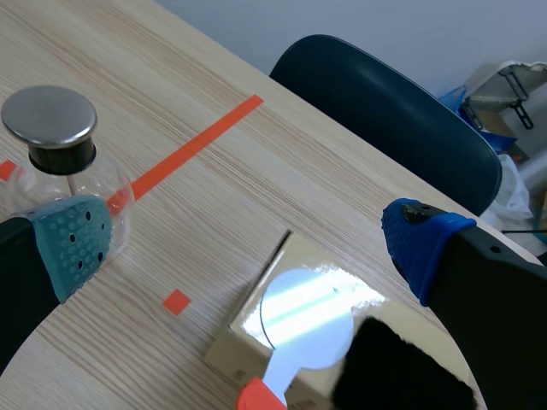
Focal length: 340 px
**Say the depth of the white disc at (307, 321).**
0.229 meters

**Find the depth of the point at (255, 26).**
1.034 meters

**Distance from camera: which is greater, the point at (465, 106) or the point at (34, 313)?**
the point at (465, 106)

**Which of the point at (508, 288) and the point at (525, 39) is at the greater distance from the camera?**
the point at (525, 39)

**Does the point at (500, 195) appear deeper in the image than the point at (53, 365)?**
yep

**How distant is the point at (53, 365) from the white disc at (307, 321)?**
0.199 meters

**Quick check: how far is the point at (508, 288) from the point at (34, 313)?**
0.111 meters

